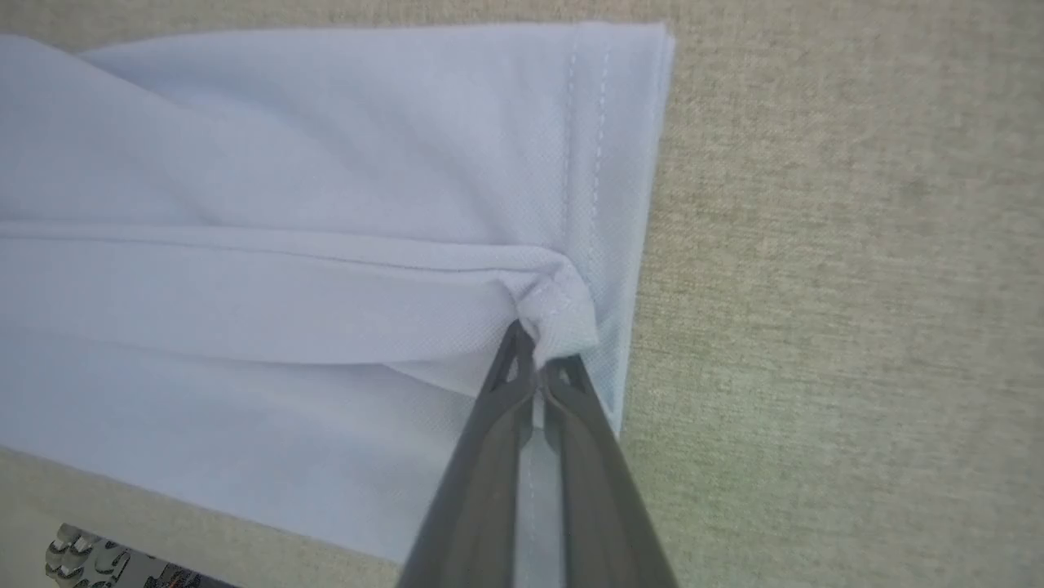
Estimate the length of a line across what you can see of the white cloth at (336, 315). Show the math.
True span ≈ 14.9 cm
Edge pixels: (336, 30), (336, 543)
Span in the image = 543 − 30 = 513 px
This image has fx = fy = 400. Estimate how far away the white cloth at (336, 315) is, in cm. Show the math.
Depth = focal length × true span ÷ span in the image = 400 × 14.9 ÷ 513 = 11.6 cm
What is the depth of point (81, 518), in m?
0.15
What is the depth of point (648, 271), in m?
0.10
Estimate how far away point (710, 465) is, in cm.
9.9
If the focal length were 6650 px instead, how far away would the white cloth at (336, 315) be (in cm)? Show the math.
Depth = focal length × true span ÷ span in the image = 6650 × 14.9 ÷ 513 = 193.1 cm
